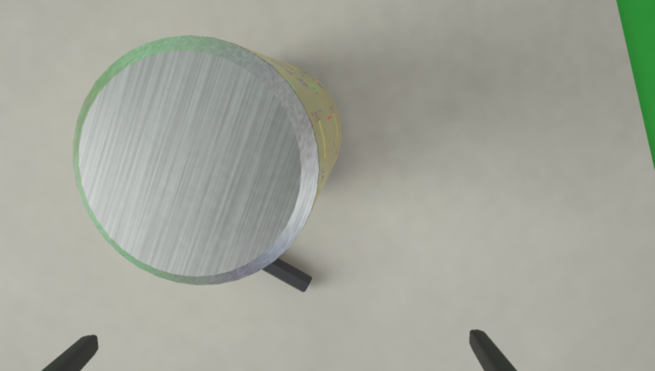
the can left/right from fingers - left: 0.022 m
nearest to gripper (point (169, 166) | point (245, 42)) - point (169, 166)
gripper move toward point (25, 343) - left: 0.158 m, down: 0.084 m and forward: 0.162 m
